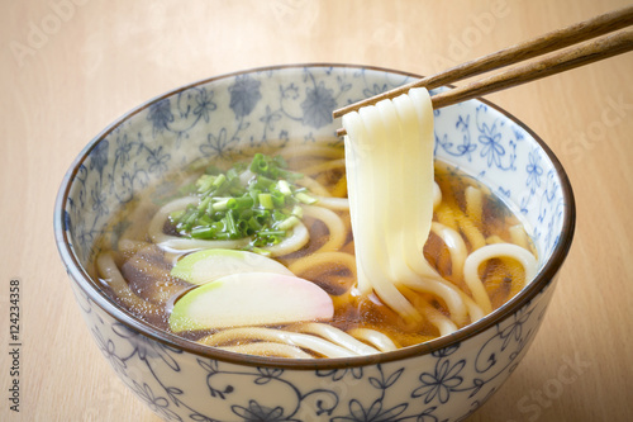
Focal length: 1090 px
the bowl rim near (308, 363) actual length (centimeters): 17.5
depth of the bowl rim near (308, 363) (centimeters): 35.4
